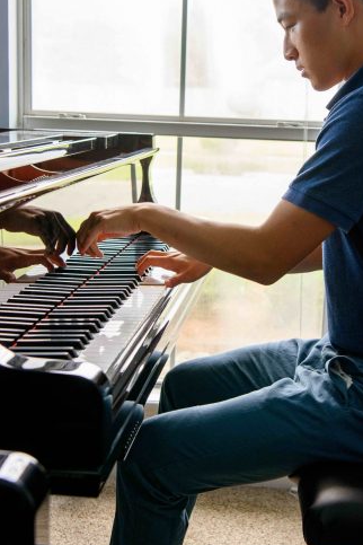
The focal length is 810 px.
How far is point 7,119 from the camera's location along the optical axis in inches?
103

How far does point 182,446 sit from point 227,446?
79mm

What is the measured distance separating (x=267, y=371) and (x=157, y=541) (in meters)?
0.46

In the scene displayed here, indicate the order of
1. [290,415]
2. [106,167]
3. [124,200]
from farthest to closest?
[124,200]
[106,167]
[290,415]

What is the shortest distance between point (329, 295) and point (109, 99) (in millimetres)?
1464

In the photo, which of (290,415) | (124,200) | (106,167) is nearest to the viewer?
(290,415)

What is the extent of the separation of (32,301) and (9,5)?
147cm

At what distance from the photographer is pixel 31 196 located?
4.04 ft

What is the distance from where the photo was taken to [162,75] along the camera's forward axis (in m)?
2.70

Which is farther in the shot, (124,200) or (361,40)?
(124,200)

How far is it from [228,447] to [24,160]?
601 millimetres

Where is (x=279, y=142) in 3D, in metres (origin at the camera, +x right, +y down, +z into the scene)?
(0.32, -0.43, 2.66)

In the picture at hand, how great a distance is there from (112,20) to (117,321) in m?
1.59

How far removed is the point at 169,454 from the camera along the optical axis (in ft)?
4.63

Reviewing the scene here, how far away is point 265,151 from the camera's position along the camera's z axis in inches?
106

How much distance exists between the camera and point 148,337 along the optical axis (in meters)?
1.44

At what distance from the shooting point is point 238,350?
1.86 meters

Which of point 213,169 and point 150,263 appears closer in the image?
point 150,263

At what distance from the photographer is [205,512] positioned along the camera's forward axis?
2493 mm

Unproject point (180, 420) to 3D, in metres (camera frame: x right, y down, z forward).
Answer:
(0.00, 0.26, 1.44)

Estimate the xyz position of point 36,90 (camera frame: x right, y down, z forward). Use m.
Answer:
(-0.49, -0.61, 2.75)

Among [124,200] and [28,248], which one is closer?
[28,248]

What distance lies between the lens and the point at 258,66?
103 inches
